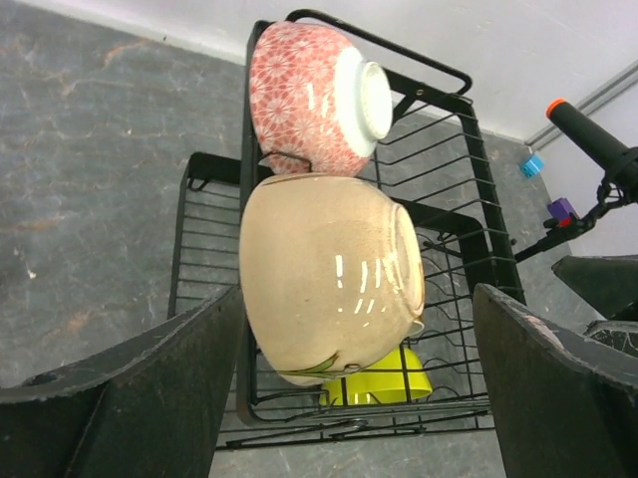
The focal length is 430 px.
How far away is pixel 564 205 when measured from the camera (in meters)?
0.822

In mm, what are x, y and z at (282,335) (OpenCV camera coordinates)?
(-16, 43, 193)

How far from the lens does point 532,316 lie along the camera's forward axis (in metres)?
0.104

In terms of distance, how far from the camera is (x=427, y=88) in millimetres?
366

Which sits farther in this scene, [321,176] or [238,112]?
[238,112]

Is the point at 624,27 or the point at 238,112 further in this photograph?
the point at 624,27

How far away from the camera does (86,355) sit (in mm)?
394

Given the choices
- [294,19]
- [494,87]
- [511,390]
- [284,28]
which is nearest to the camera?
[511,390]

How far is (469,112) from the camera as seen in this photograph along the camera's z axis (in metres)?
0.385

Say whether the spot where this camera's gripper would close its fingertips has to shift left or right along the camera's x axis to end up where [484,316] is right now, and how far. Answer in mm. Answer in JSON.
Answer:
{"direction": "right", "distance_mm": 37}

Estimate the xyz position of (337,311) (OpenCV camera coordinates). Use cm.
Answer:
(0.8, 3.2, 18.8)

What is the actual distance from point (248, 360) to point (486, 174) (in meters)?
0.254

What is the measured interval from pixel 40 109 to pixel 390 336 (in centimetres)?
45.2

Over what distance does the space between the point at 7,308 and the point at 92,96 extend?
247 millimetres

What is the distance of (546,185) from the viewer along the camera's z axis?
3.017ft

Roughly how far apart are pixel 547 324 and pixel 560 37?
2.527 ft

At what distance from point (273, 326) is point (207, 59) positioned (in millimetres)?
514

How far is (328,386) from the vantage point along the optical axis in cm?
41.6

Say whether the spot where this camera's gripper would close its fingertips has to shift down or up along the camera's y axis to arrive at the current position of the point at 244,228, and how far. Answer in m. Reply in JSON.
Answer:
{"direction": "up", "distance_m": 0.024}

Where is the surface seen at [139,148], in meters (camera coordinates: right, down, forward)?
(-0.198, -0.100, 0.499)

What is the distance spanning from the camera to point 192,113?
0.552 metres

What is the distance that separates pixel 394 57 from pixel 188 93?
327 millimetres

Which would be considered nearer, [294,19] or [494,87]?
[294,19]

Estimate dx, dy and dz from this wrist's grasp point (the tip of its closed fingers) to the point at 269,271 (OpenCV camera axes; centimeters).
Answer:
(-3.4, -0.5, 4.3)

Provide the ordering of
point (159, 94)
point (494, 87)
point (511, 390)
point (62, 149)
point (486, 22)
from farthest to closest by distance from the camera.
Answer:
1. point (494, 87)
2. point (486, 22)
3. point (159, 94)
4. point (62, 149)
5. point (511, 390)

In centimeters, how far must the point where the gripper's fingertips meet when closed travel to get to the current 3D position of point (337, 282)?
3.8

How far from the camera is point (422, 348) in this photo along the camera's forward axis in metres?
0.555
